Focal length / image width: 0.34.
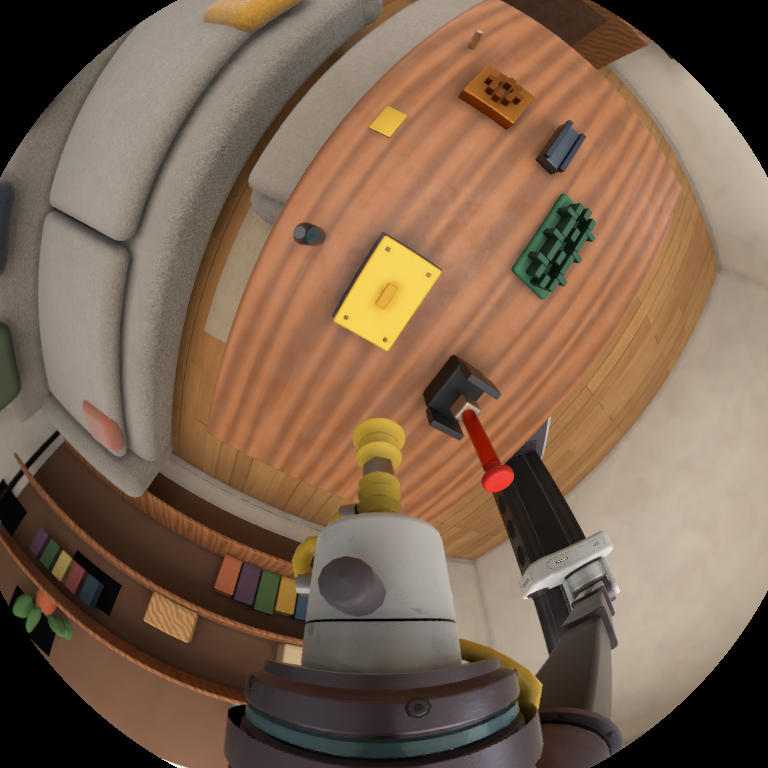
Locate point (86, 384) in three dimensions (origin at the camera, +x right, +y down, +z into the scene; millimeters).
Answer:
(-1452, 2, 683)

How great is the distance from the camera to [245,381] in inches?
18.70

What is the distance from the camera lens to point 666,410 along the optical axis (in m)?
1.36

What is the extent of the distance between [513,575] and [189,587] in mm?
2908

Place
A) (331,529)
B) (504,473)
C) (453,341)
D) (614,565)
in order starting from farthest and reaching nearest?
(614,565)
(453,341)
(504,473)
(331,529)

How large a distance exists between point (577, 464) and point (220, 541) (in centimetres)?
283.2

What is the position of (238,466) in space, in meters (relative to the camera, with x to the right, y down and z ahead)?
(-1.112, 0.630, 1.730)

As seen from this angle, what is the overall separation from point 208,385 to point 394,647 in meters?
1.75

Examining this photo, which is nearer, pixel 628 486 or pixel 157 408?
pixel 157 408

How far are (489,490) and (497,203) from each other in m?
0.43

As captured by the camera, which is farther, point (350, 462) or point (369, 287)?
point (350, 462)

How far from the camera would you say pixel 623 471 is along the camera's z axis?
158.2 centimetres

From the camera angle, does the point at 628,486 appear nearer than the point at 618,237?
No

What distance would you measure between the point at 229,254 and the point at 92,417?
1.13 metres

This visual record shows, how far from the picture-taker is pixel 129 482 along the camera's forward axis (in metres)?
0.92

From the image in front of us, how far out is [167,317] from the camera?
812 millimetres

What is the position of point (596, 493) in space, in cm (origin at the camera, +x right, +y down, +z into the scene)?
(199.0, 102.6, 174.4)

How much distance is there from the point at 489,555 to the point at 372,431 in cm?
331.7

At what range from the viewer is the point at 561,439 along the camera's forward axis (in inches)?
65.75

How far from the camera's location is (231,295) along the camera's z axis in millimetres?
1146

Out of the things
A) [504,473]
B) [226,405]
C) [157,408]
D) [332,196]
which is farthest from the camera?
[157,408]

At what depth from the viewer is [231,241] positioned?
101.9 centimetres

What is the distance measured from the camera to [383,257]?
1.040 feet
